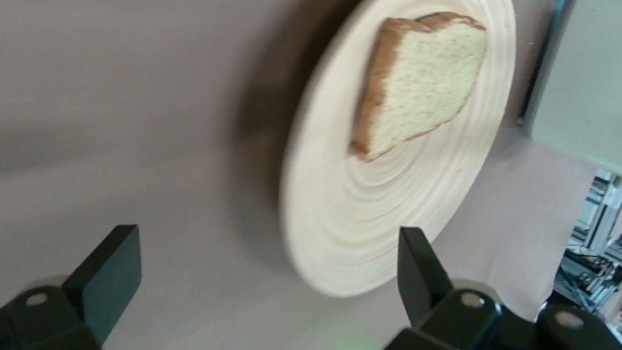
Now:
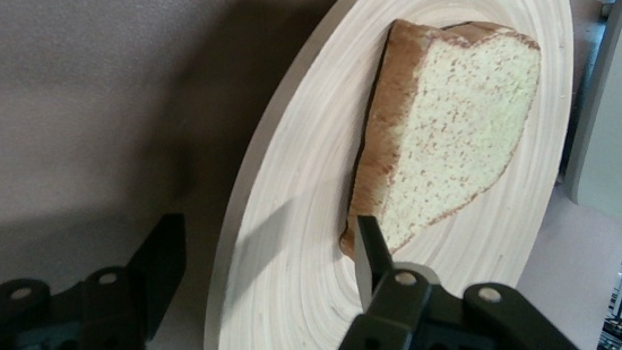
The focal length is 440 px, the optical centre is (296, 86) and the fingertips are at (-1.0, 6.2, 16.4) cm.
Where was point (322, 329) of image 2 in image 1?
[337, 197]
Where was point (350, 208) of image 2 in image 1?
[356, 126]
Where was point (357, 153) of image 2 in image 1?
[361, 93]
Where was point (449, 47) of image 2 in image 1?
[417, 33]
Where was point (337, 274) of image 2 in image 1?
[347, 167]
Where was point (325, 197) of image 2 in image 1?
[341, 118]
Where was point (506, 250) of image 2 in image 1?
[463, 166]
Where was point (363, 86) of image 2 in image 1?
[367, 55]
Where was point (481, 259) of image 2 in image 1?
[445, 170]
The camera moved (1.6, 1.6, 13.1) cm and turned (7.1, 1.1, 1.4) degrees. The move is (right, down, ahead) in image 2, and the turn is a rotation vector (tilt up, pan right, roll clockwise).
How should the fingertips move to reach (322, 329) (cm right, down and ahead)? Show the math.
In image 1: (337, 197)
Lens distortion: small
Corrected for the turn = (337, 197) rotated by (-7.1, -1.1, -1.4) degrees = (333, 256)
Disparity in y = 256 - 329 = -73 px
Pixels from centre = 256 - 86 = 170 px
Depth = (focal length * move down - pixels from centre * move ahead) / disparity = (440 * 1.6 - 170 * 13.1) / (-73) = (704 - 2227) / (-73) = -1523 / (-73) = 20.9 cm
Right of the camera = (x - centre x) * depth / focal length = (322 - 296) * 20.9 / 440 = 1.2 cm
Down from the camera = (y - centre y) * depth / focal length = (329 - 86) * 20.9 / 440 = 11.5 cm
From the fingertips = (right, down, depth) - fingertips = (1.2, 11.5, 20.9) - (-1.0, 6.2, 16.4) = (2.2, 5.3, 4.5) cm
Would the fingertips close on that exact spot? no
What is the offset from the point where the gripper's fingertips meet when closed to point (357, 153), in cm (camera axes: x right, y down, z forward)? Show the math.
In image 1: (361, 93)
Lens distortion: small
Corrected for the turn = (361, 93) rotated by (-7.1, -1.1, -1.4) degrees = (354, 146)
Disparity in y = 146 - 153 = -7 px, too small to triangulate
Estimated depth ~ 19.3 cm
Right of the camera = (x - centre x) * depth / focal length = (357 - 296) * 19.3 / 440 = 2.7 cm
Down from the camera = (y - centre y) * depth / focal length = (153 - 86) * 19.3 / 440 = 2.9 cm
From the fingertips = (right, down, depth) - fingertips = (2.7, 2.9, 19.3) - (-1.0, 6.2, 16.4) = (3.7, -3.3, 2.9) cm
Would the fingertips close on that exact spot? no
